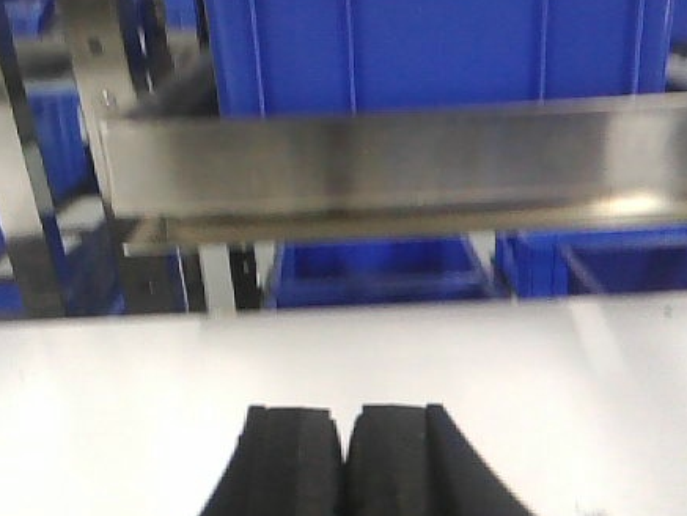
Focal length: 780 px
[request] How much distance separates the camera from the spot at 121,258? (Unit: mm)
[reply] Approx. 760 mm.
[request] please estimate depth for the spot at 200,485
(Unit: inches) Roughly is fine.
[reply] Approx. 19 in.
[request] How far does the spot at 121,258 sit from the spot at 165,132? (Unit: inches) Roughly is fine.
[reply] Approx. 9 in.
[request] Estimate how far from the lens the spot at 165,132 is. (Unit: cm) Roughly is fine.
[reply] Approx. 56 cm.
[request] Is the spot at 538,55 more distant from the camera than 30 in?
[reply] No.
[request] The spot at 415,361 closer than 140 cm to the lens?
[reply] Yes.
